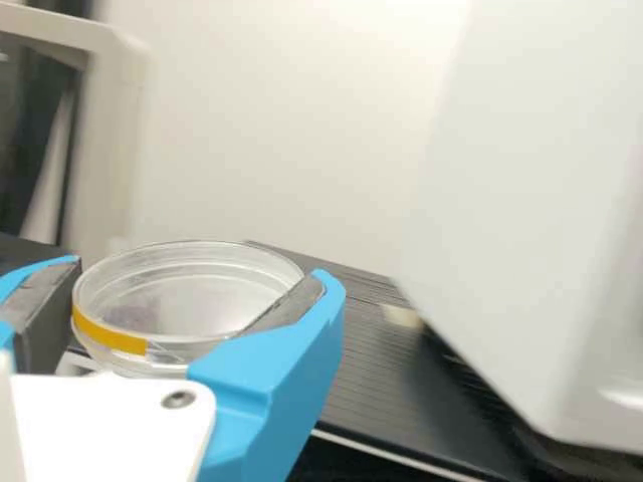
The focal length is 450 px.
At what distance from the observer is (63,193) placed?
110.8 cm

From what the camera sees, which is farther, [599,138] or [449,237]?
[449,237]

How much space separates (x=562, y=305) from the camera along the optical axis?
0.29m

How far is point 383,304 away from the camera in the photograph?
59.6 centimetres

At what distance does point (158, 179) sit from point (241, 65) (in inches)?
12.78

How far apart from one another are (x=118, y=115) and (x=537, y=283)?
0.31 meters

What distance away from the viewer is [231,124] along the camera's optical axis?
3.389 feet

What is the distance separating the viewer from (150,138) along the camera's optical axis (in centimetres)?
105.2

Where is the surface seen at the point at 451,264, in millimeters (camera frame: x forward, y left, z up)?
(453, -130, -24)

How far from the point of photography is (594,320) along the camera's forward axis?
0.27 metres

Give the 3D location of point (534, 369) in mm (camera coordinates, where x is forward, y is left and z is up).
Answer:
(304, -143, -86)

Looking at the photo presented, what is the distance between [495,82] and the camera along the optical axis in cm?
42.2

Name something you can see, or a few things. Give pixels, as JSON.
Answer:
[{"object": "dish", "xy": [192, 302]}]

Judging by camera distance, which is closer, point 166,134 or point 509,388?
point 509,388

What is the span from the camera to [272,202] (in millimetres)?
1054

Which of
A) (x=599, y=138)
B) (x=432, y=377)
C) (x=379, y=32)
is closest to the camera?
(x=599, y=138)

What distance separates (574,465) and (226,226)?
0.89m

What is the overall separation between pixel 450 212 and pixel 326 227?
1.946 ft
